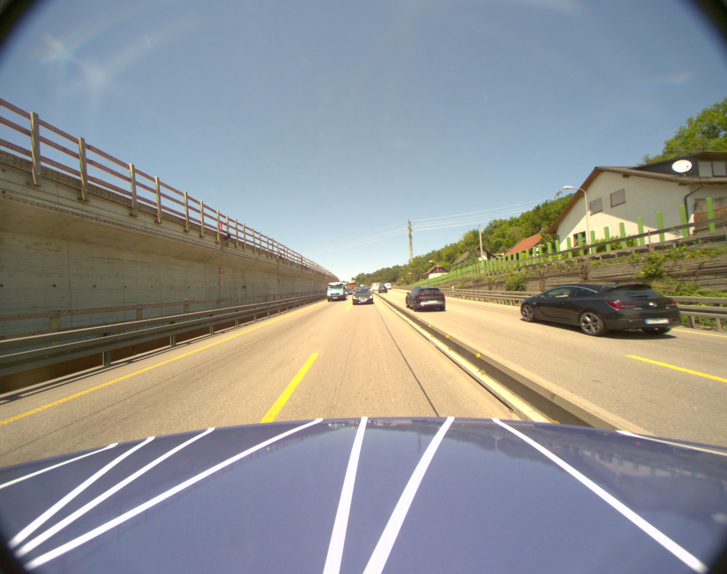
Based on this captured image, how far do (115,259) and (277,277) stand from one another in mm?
17536

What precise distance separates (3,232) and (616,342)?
16080 millimetres

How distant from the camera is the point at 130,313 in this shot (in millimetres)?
8504

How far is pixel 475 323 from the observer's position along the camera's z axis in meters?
10.6

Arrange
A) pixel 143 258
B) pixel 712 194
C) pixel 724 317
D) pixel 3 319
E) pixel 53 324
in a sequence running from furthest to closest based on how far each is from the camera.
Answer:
pixel 712 194 > pixel 143 258 > pixel 53 324 > pixel 3 319 > pixel 724 317

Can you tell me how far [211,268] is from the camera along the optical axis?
15430 millimetres

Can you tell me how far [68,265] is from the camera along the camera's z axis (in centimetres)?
806

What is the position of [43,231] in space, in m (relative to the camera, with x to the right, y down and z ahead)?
(-8.95, -1.62, 7.11)

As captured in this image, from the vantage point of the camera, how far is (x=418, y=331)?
7923 millimetres

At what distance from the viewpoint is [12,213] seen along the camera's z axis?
6.18 m

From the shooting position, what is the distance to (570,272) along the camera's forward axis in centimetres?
1328

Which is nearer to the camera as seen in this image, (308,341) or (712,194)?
(308,341)

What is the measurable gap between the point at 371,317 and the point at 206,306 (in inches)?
379

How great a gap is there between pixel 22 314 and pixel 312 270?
33616mm

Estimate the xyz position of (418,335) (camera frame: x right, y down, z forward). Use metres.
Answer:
(1.74, 1.48, 8.30)

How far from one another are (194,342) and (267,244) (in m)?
13.8

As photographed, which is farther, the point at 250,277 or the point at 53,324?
the point at 250,277

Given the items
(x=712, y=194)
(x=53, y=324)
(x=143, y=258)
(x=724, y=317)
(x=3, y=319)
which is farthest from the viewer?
(x=712, y=194)

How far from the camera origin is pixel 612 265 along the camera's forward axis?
1124 cm

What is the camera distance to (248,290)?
20.4m

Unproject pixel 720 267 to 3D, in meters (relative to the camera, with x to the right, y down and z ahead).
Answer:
(10.65, -0.67, 7.66)

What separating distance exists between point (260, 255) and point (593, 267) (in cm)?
2067

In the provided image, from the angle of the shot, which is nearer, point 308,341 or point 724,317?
point 724,317
